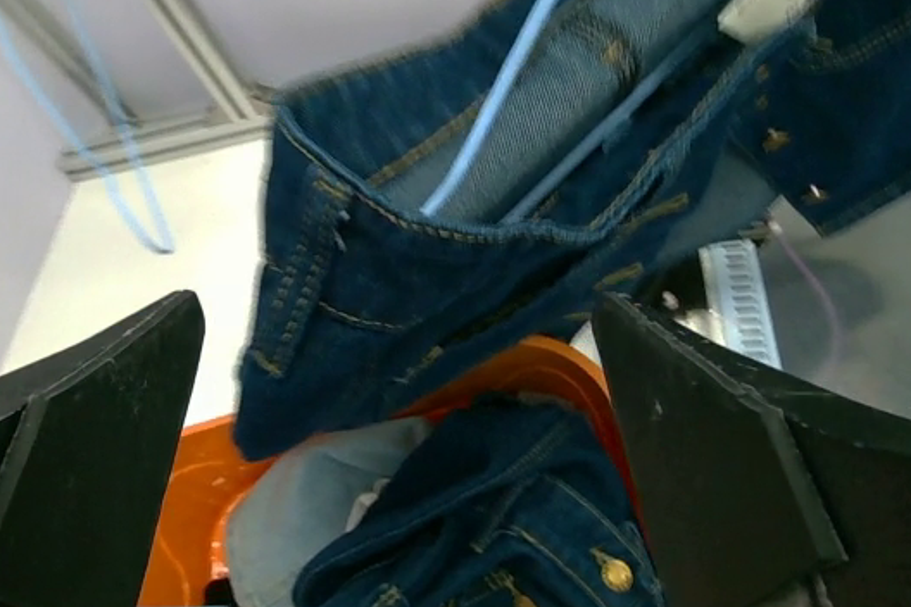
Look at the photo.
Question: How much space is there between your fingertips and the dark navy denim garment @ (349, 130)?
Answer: Around 78 mm

